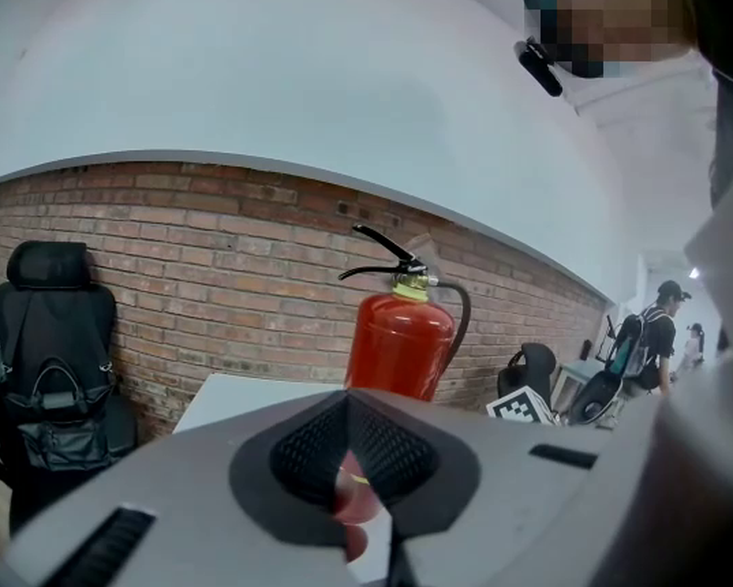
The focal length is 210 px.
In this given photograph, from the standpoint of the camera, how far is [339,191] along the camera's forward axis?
2.106 feet

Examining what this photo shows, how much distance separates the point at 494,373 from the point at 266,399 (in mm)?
1168

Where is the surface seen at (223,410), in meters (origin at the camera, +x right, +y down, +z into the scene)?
(-0.394, 0.335, 0.455)

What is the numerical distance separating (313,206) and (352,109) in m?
0.322

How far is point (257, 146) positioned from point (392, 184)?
38.4 centimetres

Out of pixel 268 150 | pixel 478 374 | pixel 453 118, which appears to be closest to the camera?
pixel 268 150

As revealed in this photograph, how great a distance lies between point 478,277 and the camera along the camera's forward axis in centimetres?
89.8

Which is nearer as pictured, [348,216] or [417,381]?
[417,381]

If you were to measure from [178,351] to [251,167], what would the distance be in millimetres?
674

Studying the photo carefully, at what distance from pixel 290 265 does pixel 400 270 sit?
1.540 ft

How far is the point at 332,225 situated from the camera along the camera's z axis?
0.655 metres

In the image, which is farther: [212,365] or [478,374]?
[478,374]

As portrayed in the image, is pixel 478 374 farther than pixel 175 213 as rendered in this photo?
Yes

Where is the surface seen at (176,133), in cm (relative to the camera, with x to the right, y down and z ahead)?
(-50.2, -43.9, 32.9)

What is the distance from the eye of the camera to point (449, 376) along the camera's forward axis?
939 mm

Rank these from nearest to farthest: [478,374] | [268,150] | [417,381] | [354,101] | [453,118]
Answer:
[417,381] → [268,150] → [354,101] → [453,118] → [478,374]

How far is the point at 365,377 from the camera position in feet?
0.828

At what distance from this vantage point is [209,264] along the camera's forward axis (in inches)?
21.45

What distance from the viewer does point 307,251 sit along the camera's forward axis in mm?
644

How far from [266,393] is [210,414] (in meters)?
0.193

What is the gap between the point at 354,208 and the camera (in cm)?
66.8

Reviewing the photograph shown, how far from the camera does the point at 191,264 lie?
52.4 cm

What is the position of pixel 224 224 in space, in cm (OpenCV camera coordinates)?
(-44.5, -21.9, 54.2)
